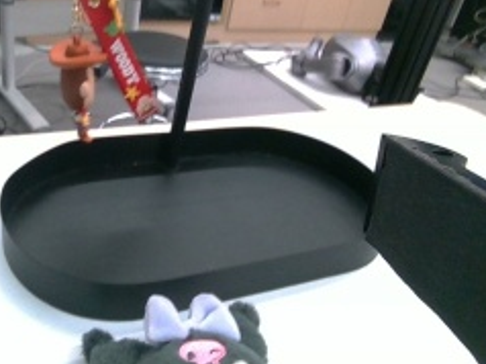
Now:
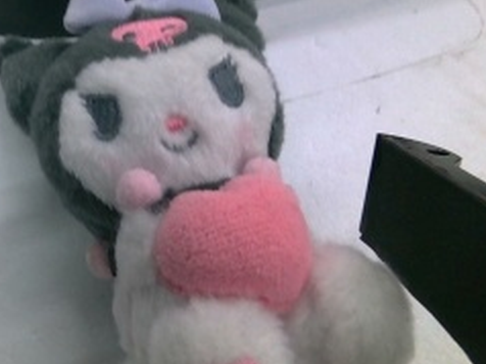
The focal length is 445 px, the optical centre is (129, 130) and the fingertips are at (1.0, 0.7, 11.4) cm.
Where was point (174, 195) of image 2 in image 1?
out of view
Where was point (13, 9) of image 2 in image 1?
[90, 301]
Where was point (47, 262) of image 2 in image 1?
out of view
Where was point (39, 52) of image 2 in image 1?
[123, 349]
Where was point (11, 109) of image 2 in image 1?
out of view
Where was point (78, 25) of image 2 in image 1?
[156, 341]
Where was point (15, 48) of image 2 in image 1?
[100, 339]
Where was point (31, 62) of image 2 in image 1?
[119, 357]
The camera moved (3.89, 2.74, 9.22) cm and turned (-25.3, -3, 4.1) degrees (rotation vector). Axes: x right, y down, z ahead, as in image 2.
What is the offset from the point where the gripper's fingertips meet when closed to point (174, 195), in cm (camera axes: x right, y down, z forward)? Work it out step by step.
In image 1: out of view, so can't triangulate
Estimated depth ~ 8.8 cm
Right of the camera = (x - centre x) * depth / focal length = (174 - 129) * 8.8 / 445 = 0.9 cm
Down from the camera = (y - centre y) * depth / focal length = (195 - 130) * 8.8 / 445 = 1.3 cm
From the fingertips = (right, down, depth) - fingertips = (0.9, 1.3, 8.8) - (1.0, 0.7, 11.4) = (-0.1, 0.6, -2.6) cm
If I closed now, would that point be between the fingertips? maybe
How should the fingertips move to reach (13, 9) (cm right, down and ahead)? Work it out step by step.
In image 1: (90, 301)
Lens distortion: small
Without the rotation = (90, 301) rotated by (25.3, 3, -4.1) degrees = (120, 98)
Disparity in x = 120 - 13 = 107 px
Pixels from centre = 120 - 129 = -9 px
Depth = (focal length * move right - pixels from centre * move ahead) / disparity = (445 * 3.89 - (-9) * 9.22) / 107 = (1731.05 - (-82.98)) / 107 = 1814.03 / 107 = 17.0 cm
Right of the camera = (x - centre x) * depth / focal length = (13 - 129) * 17.0 / 445 = -4.4 cm
Down from the camera = (y - centre y) * depth / focal length = (9 - 130) * 17.0 / 445 = -4.6 cm
From the fingertips = (right, down, depth) - fingertips = (-4.4, -4.6, 17.0) - (1.0, 0.7, 11.4) = (-5.4, -5.3, 5.6) cm
If I closed now, would that point be between the fingertips? no
